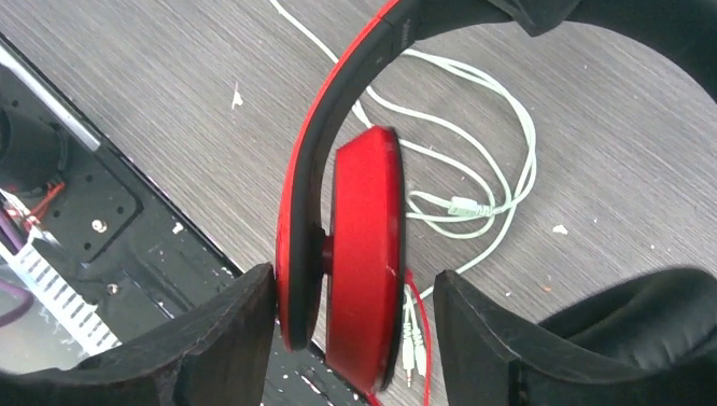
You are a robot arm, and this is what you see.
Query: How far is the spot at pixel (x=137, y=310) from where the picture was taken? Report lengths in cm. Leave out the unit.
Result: 37
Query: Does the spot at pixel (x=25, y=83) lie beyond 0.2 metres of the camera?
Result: Yep.
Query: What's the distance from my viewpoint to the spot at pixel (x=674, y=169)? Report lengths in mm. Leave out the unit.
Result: 350
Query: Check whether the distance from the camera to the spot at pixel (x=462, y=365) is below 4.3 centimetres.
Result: Nope.
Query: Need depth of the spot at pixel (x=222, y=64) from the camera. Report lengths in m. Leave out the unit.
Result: 0.40
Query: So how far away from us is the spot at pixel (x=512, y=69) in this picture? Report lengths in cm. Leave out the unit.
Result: 38
